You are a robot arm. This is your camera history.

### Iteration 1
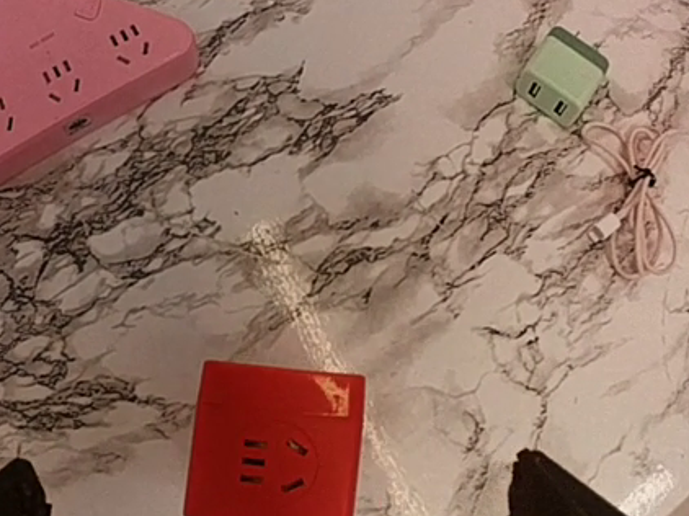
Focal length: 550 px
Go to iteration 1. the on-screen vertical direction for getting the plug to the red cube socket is down
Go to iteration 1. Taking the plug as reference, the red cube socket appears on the left side in the photo.

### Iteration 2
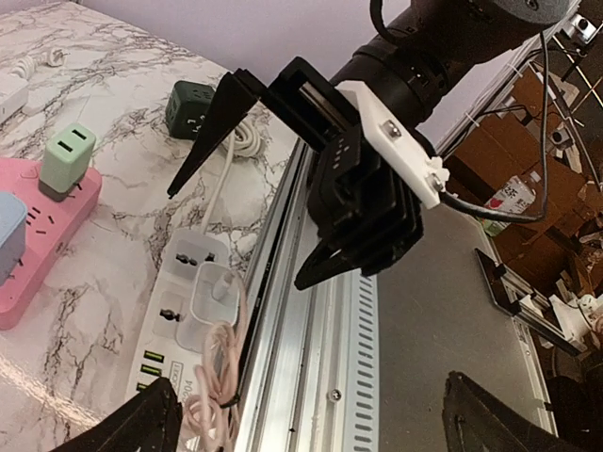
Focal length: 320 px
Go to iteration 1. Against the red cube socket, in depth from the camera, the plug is farther.
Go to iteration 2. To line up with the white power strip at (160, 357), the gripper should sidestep left.
